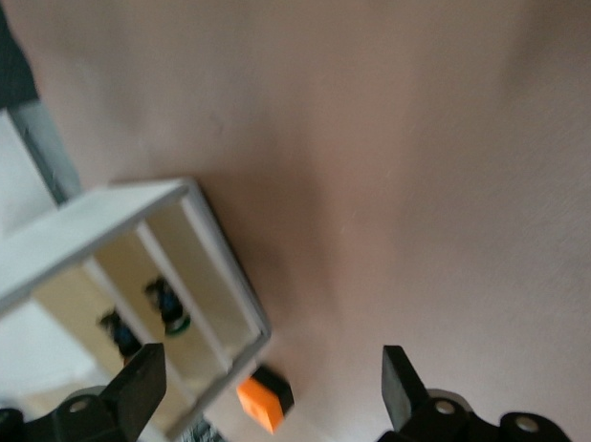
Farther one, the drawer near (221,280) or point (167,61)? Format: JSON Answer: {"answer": "drawer near (221,280)"}
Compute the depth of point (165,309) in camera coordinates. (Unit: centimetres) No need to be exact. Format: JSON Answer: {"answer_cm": 49}
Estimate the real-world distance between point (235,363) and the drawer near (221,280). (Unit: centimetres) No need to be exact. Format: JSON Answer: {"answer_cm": 13}
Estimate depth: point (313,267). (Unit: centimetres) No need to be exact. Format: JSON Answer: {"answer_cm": 42}
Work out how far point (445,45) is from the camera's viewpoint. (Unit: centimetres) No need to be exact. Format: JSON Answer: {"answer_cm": 21}
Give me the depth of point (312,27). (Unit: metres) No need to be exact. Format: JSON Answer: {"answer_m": 0.26}
